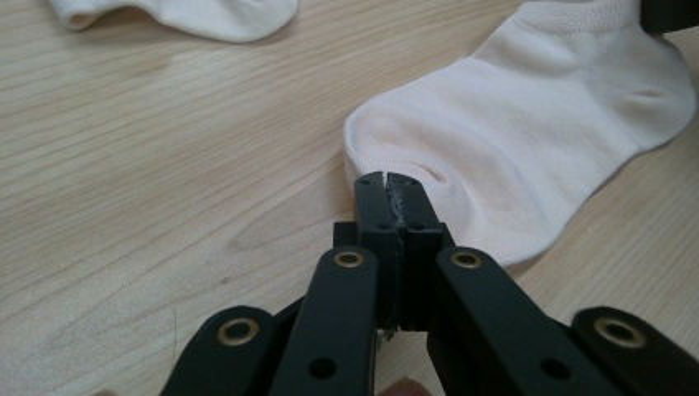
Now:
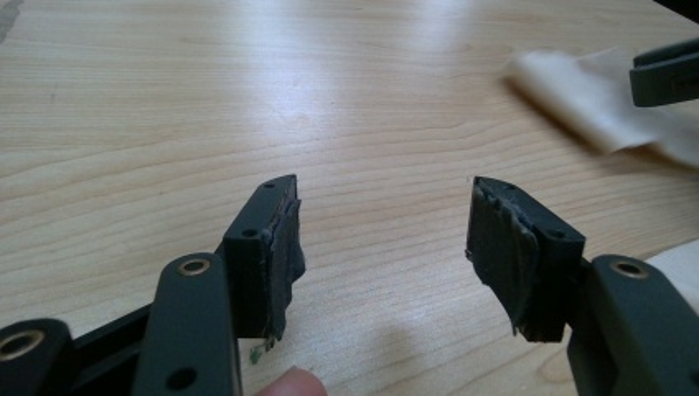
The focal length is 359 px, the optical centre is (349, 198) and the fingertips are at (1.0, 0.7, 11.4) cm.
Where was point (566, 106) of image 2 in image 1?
out of view
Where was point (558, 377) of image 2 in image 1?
[253, 241]
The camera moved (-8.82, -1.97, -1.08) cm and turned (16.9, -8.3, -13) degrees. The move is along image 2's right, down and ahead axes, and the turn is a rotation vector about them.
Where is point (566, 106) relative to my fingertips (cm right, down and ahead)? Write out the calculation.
In image 1: out of view, so can't triangulate
Depth ≈ 23.1 cm
Right of the camera ≈ 14.1 cm
Down from the camera ≈ -6.0 cm
From the fingertips = (right, down, depth) − fingertips = (14.1, -6.0, 23.1) − (1.0, 0.7, 11.4) = (13.1, -6.7, 11.7) cm
Between the fingers? no
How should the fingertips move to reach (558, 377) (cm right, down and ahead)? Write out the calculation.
In image 1: (253, 241)
Lens distortion: small
Corrected for the turn = (253, 241) rotated by (-16.9, 8.3, 13) degrees = (282, 333)
Shift in x = 282 − 558 = -276 px
Pixels from centre = 282 − 349 = -67 px
Depth = (focal length × move right − pixels from centre × move ahead) / shift = (359 × (-8.82) − (-67) × (-1.08)) / (-276) = (-3166.38 − 72.36) / (-276) = -3238.74 / (-276) = 11.7 cm
Right of the camera = (x − centre x) × depth / focal length = (558 − 349) × 11.7 / 359 = 6.8 cm
Down from the camera = (y − centre y) × depth / focal length = (377 − 198) × 11.7 / 359 = 5.8 cm
From the fingertips = (right, down, depth) − fingertips = (6.8, 5.8, 11.7) − (1.0, 0.7, 11.4) = (5.8, 5.1, 0.3) cm
Between the fingers? no
